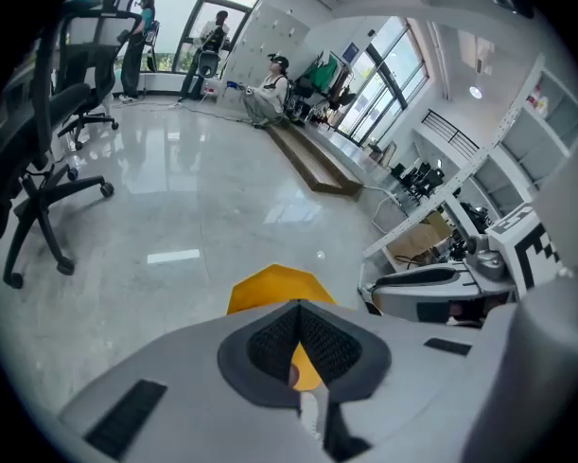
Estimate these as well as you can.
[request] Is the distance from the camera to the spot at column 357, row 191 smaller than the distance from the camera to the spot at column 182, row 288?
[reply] No.
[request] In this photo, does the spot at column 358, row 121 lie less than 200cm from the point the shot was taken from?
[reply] No.
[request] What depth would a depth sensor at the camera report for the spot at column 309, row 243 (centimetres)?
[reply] Around 78.5cm.
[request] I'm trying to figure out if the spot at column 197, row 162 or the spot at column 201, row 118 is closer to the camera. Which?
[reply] The spot at column 197, row 162.
